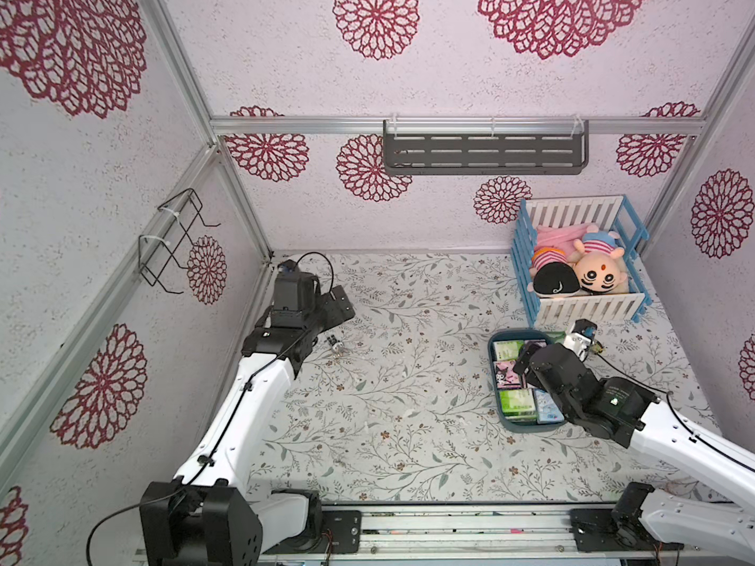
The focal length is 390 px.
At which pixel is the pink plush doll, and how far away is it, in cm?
(553, 276), 103.0 cm
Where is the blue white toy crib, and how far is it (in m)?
(535, 212), 1.098 m
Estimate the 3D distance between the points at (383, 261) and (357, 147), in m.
0.350
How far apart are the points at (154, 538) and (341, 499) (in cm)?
45.0
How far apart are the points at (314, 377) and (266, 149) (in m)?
0.596
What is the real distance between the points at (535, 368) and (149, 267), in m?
0.708
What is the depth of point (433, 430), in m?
0.890
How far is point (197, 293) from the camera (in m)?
0.935
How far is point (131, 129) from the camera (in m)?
0.726
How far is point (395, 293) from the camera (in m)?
1.141
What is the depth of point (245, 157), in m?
1.032
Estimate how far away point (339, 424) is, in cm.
89.7
